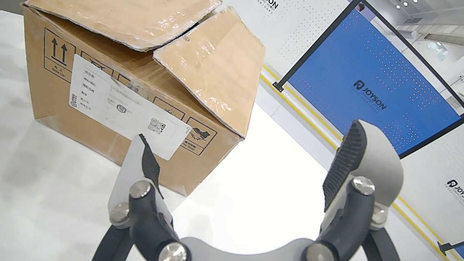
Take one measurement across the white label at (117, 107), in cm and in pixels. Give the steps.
Real size ≈ 14.3 cm
Opposite edges: (71, 78), (178, 146)
Size in the image = √((178 − 71)² + (146 − 78)²) = 127 px
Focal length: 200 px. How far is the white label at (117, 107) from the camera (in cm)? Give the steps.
Depth = focal length × real size ÷ size in the image = 200 × 14.3 ÷ 127 = 22.5 cm
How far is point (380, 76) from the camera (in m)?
1.910
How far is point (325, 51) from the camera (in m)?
2.013
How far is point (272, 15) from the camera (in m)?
2.046
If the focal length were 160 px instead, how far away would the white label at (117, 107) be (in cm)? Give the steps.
Depth = focal length × real size ÷ size in the image = 160 × 14.3 ÷ 127 = 18.0 cm
